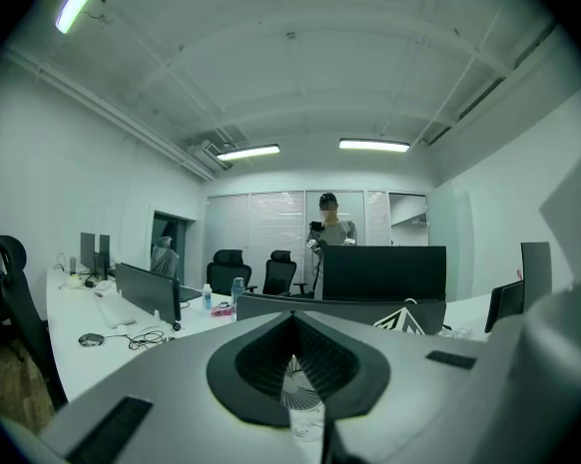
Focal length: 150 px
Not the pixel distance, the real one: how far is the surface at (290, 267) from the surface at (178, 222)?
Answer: 9.2 feet
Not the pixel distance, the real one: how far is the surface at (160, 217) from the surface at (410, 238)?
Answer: 16.8 feet
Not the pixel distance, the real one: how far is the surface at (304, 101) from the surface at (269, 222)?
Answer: 7.4 feet
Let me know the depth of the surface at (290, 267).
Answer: 6.7 feet
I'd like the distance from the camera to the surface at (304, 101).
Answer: 6.6 feet
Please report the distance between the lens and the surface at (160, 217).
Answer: 8.5 feet
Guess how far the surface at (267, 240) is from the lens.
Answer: 9.6 feet
